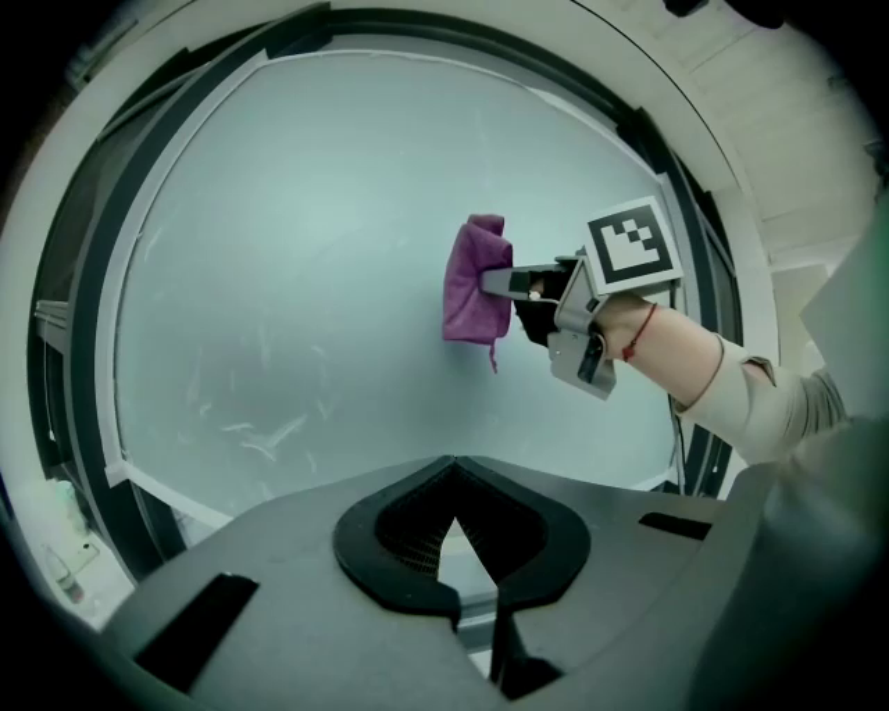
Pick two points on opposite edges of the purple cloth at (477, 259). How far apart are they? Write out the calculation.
Actual size ≈ 14.1 cm
Edge pixels: (476, 343), (479, 215)
Size in the image = √((479 - 476)² + (343 - 215)²) = 128 px
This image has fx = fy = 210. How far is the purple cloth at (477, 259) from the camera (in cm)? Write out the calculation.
Depth = focal length × actual size / size in the image = 210 × 14.1 / 128 = 23.1 cm
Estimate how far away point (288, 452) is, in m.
0.24
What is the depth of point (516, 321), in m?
0.32
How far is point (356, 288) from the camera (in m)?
0.27
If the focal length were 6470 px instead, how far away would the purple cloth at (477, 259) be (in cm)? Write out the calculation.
Depth = focal length × actual size / size in the image = 6470 × 14.1 / 128 = 712.7 cm
